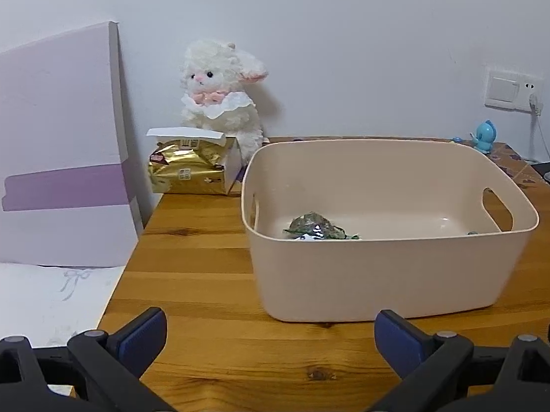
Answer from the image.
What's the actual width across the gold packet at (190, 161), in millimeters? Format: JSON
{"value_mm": 104}

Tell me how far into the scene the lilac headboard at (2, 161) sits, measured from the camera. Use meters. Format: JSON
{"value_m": 0.701}

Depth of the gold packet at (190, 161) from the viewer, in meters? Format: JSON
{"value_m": 0.575}

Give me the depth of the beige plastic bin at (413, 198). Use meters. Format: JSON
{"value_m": 0.484}

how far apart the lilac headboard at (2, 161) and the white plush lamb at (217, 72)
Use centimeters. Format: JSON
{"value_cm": 56.8}

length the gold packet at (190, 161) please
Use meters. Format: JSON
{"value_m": 0.154}

